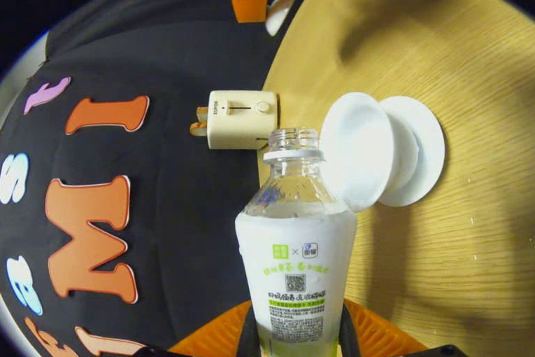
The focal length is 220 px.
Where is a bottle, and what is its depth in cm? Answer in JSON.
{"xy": [297, 224], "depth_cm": 8.4}
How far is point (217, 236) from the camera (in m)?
0.61
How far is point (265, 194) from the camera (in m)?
0.10
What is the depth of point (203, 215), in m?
0.61
